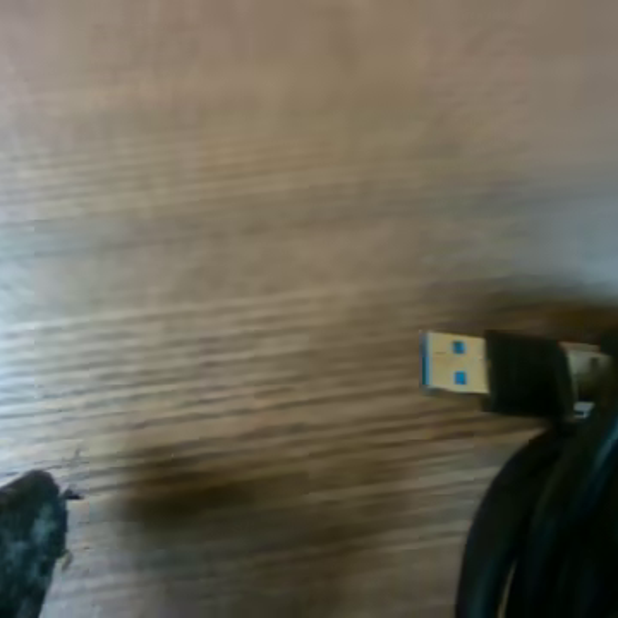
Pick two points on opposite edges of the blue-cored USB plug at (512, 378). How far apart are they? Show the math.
True size ≈ 1.6 cm
Edges: (509, 412), (517, 335)
Size in the image = √((517 − 509)² + (412 − 335)²) = 77 px
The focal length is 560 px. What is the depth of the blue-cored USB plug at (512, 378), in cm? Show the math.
Depth = focal length × true size / size in the image = 560 × 1.6 / 77 = 11.6 cm
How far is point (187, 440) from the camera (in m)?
0.117
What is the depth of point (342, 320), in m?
0.121
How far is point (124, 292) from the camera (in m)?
0.116
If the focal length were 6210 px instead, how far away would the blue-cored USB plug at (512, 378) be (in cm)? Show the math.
Depth = focal length × true size / size in the image = 6210 × 1.6 / 77 = 129.0 cm
